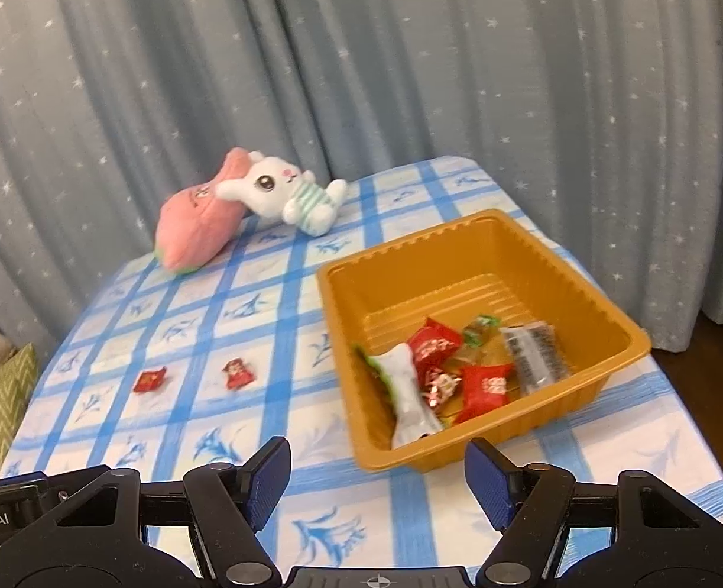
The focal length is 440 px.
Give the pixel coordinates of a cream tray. Can't see any cream tray
quick check: point column 498, row 144 or point column 496, row 344 closer to cam? Point column 496, row 344
What's the camera's distance to point column 416, row 209? 0.674 meters
From this vantage point, how far off is the orange tray at column 604, row 322? 0.295 meters
